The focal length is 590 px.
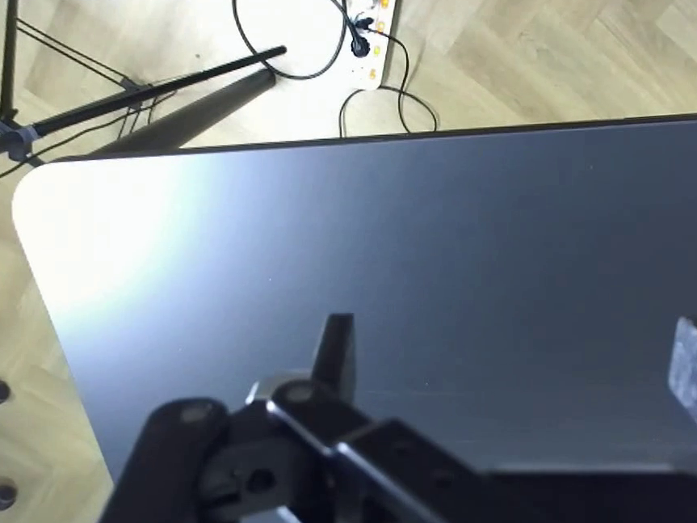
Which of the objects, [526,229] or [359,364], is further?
[359,364]

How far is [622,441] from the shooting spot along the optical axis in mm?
549

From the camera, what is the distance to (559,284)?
1.598 feet

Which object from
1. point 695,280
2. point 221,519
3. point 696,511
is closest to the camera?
point 696,511

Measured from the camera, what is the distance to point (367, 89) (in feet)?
3.842

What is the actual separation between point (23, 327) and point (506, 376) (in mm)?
1354

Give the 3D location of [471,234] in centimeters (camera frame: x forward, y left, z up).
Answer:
(47.9, -10.1, 2.3)

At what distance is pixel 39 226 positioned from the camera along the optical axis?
528mm

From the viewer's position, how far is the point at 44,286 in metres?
0.554

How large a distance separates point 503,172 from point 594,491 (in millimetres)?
390

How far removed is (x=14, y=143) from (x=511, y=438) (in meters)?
0.738

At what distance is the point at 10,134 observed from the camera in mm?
837

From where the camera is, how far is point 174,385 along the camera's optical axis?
0.583 m

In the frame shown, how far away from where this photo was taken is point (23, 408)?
5.344 ft

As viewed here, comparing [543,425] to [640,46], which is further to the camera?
[640,46]

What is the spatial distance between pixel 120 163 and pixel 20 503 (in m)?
1.674

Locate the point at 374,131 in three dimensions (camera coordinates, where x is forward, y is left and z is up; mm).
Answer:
(1208, -54, 264)

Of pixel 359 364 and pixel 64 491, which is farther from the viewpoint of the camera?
pixel 64 491

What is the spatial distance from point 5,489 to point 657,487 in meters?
2.017

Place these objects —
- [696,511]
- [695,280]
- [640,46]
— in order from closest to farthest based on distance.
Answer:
[696,511], [695,280], [640,46]

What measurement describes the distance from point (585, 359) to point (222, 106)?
0.683 metres

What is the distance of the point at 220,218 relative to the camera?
50.3 cm

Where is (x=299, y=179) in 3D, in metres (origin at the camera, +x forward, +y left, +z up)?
(0.479, 0.038, 0.065)
